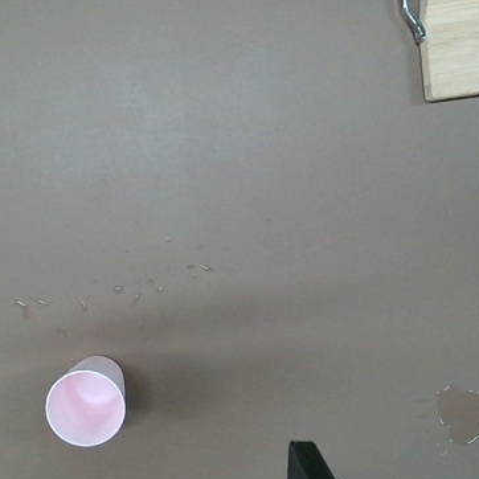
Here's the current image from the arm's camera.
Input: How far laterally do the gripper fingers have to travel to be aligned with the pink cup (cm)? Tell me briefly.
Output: Probably 8.6 cm left.
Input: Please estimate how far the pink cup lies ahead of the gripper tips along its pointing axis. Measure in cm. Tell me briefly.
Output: Estimated 38.1 cm.
